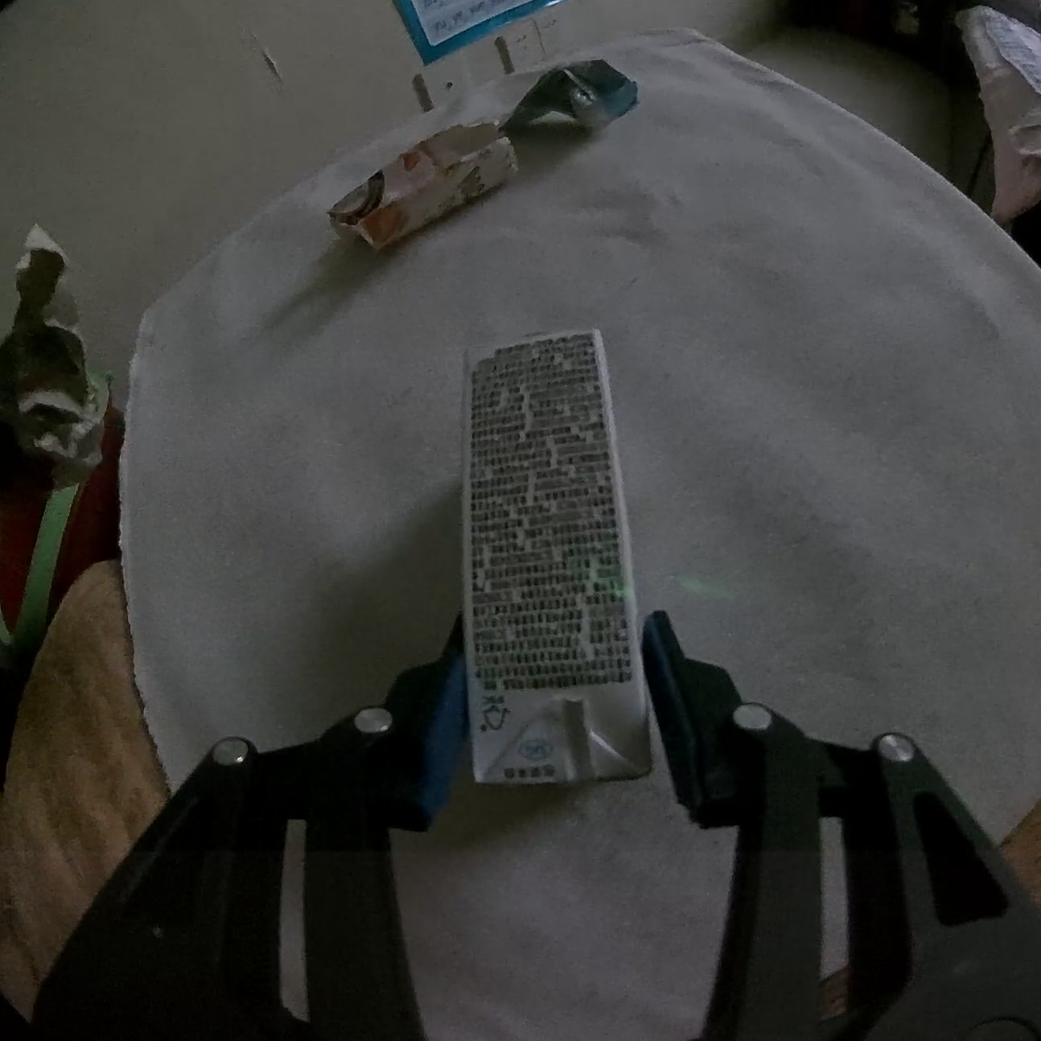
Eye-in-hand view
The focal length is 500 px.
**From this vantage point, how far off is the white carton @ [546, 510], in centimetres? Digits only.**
10.7

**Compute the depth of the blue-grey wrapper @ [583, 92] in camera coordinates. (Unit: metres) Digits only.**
0.201

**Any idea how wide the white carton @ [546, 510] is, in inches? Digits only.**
1.4

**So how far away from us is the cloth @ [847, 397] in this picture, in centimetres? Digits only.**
15.1

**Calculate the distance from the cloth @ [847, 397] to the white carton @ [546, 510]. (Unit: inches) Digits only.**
4.7

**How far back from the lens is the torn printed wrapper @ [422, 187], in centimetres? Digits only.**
19.6

